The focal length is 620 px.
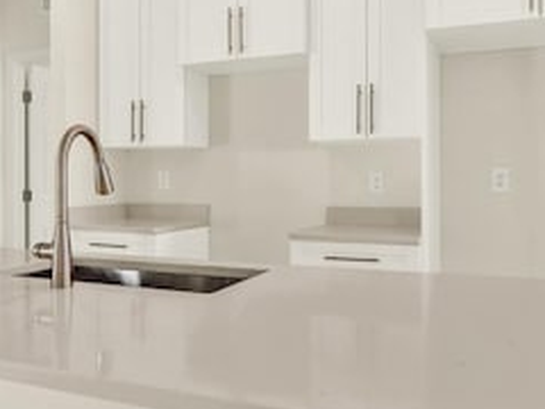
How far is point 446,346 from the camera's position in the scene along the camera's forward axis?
0.99m

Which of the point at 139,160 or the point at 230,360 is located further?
the point at 139,160

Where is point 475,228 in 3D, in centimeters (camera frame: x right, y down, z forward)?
(107, 11, 344)

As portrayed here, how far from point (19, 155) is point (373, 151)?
2.75 m

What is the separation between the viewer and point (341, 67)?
3.20 m

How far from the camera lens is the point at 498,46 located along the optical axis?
3.24 m

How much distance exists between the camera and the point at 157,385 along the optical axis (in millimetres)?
796

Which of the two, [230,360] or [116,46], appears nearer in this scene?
[230,360]

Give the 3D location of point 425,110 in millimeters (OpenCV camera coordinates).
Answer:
(727, -465, 3027)

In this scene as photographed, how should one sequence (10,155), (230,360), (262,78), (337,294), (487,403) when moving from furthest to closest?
(10,155) → (262,78) → (337,294) → (230,360) → (487,403)

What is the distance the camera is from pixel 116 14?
12.0ft

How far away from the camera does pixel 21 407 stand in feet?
4.36

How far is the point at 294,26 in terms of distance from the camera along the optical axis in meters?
3.21

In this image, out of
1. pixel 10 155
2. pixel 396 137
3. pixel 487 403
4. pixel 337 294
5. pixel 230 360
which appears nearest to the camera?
pixel 487 403

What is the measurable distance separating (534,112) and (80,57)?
2.56 metres

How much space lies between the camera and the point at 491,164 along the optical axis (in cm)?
340

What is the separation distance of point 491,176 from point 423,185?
0.60 metres

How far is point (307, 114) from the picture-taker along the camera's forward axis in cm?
366

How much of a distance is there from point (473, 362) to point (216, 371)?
355 mm

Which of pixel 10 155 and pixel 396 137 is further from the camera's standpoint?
pixel 10 155

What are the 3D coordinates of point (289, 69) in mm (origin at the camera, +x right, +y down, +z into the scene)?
(94, -816, 3673)

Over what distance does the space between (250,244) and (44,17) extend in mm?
2361

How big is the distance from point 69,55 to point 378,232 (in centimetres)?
202
